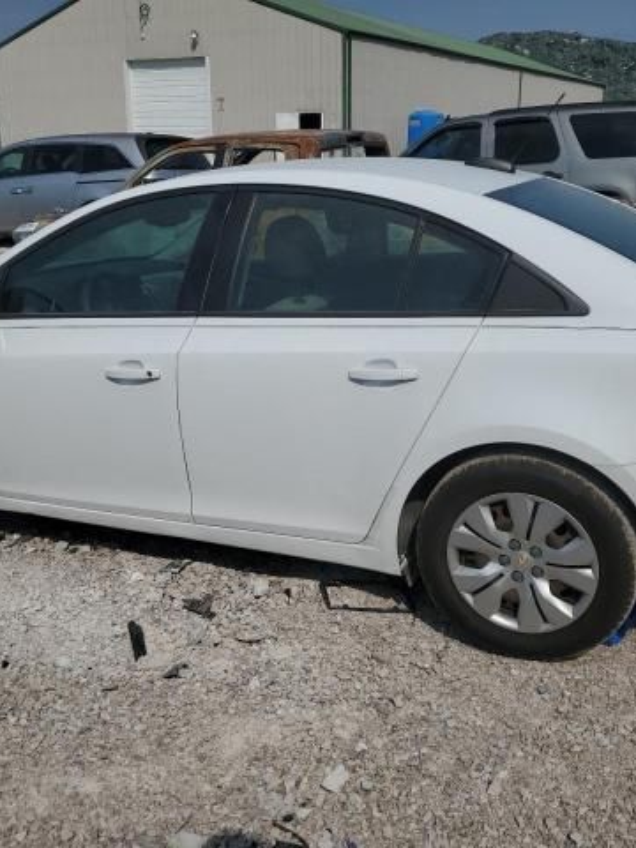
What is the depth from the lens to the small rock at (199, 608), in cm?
359.0
